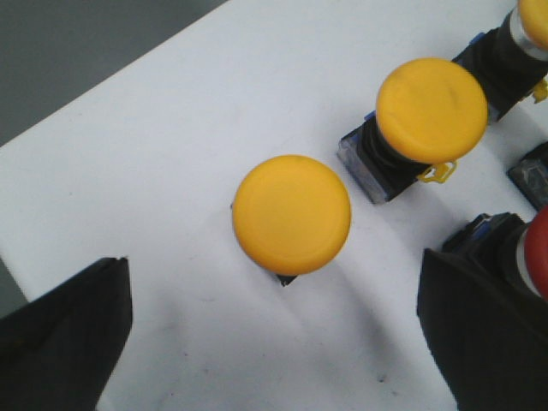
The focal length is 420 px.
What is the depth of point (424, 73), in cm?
14.7
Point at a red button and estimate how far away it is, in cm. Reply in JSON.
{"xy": [536, 262], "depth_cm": 13.1}
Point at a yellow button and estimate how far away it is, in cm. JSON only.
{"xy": [292, 215], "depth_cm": 13.0}
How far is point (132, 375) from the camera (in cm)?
18.5
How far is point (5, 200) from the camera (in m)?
0.200
